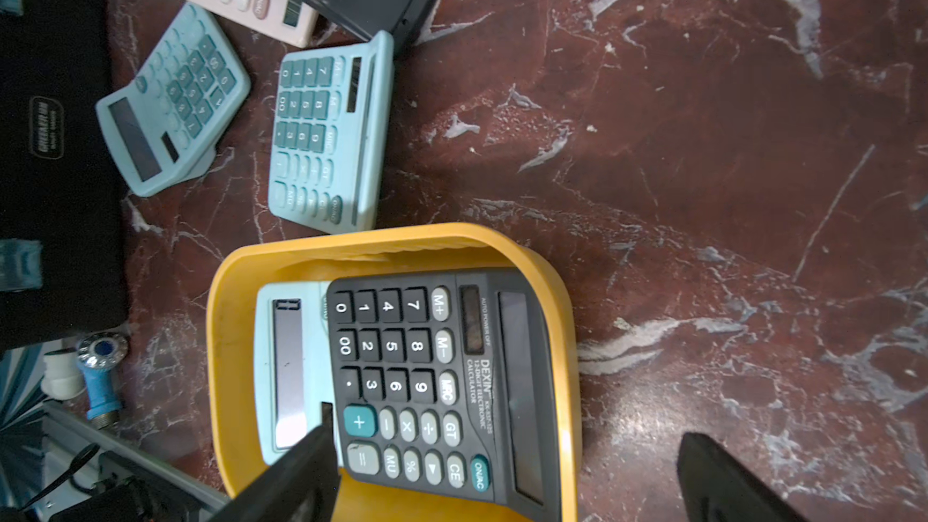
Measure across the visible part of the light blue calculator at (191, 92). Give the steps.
Physical size ≈ 15.1 cm
Endpoints: (120, 172), (231, 47)
Size in the image = √((231 - 120)² + (172 - 47)²) = 167 px
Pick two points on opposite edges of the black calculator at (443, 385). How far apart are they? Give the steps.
Physical size ≈ 11.7 cm
Endpoints: (434, 272), (452, 496)
Size in the image = √((452 - 434)² + (496 - 272)²) = 225 px
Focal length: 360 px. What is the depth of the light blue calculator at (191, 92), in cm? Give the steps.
Depth = focal length × physical size / size in the image = 360 × 15.1 / 167 = 32.6 cm
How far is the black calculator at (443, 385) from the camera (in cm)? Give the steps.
Depth = focal length × physical size / size in the image = 360 × 11.7 / 225 = 18.7 cm
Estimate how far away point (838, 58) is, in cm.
15.6
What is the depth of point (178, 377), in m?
0.384
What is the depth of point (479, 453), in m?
0.196
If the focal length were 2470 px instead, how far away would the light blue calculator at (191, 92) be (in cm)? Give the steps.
Depth = focal length × physical size / size in the image = 2470 × 15.1 / 167 = 223.3 cm
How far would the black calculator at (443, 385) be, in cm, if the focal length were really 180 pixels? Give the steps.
Depth = focal length × physical size / size in the image = 180 × 11.7 / 225 = 9.4 cm
